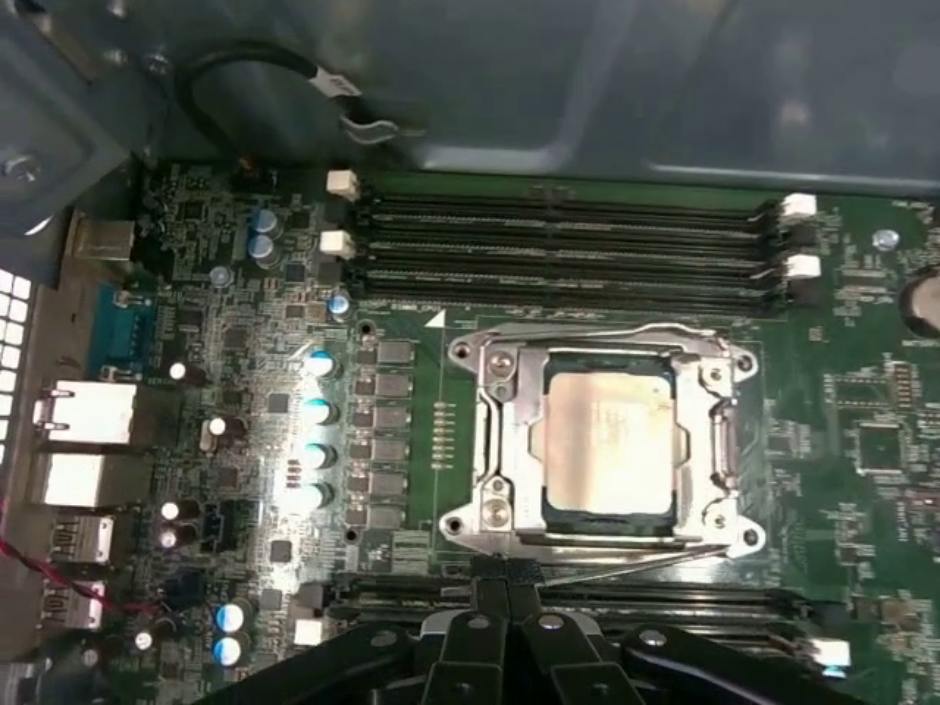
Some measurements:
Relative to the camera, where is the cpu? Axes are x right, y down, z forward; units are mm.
(44, 27, 183)
